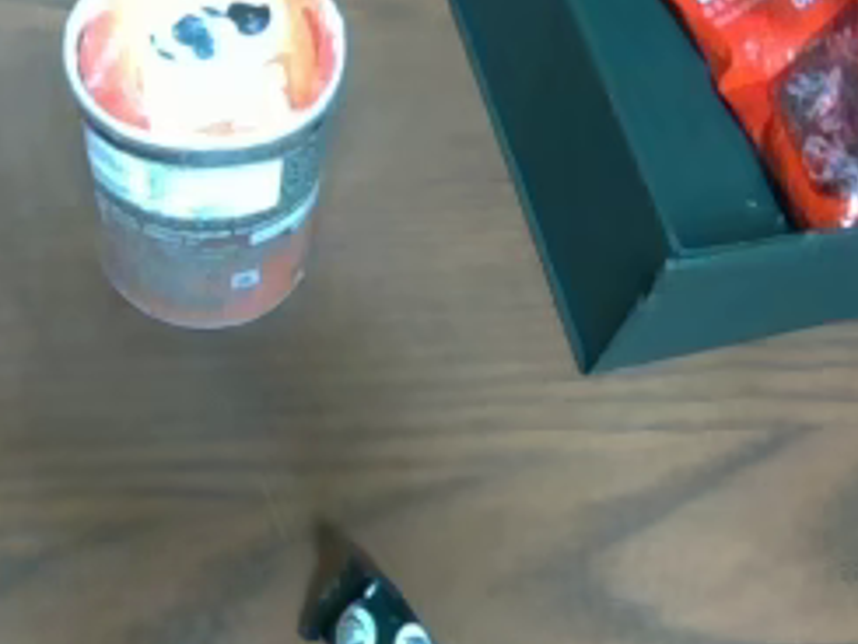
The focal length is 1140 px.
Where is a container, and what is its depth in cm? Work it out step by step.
Position in the image: (201, 43)
Opposite edges: (85, 129), (327, 129)
Span in pixels = 327 - 85 = 242 px
True span: about 5.9 cm
Distance from the camera = focal length * true span / span in pixels = 1140 * 5.9 / 242 = 27.8 cm
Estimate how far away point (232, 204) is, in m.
0.30
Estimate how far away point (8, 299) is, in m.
0.35
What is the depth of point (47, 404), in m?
0.33
